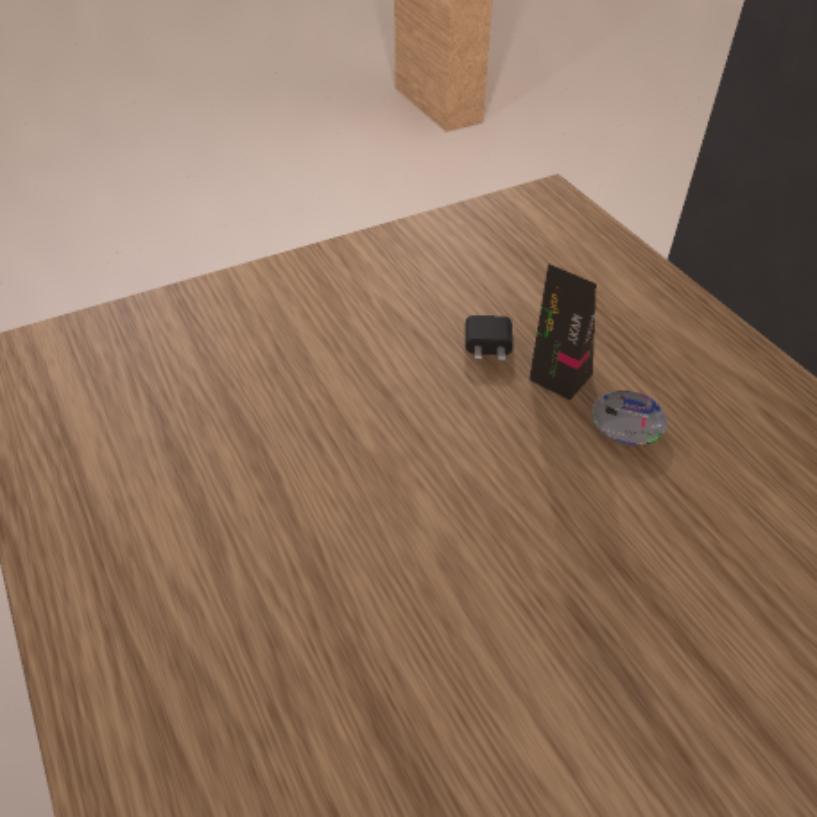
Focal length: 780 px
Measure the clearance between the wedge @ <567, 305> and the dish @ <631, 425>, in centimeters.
2.3 centimetres
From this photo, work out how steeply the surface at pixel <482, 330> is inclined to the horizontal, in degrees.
2°
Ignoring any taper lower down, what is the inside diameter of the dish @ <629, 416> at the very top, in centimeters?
6.1 centimetres
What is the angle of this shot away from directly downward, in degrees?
44°
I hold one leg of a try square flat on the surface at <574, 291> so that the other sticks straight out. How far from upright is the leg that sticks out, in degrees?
90°
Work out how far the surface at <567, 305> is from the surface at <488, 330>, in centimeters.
11.4 centimetres
